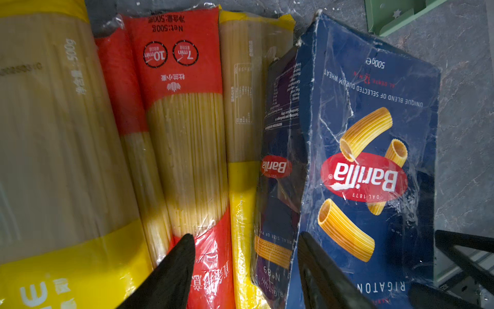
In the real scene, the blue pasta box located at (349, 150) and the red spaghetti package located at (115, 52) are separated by 19 cm, point to point.
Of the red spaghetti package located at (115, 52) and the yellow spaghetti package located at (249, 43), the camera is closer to the red spaghetti package.
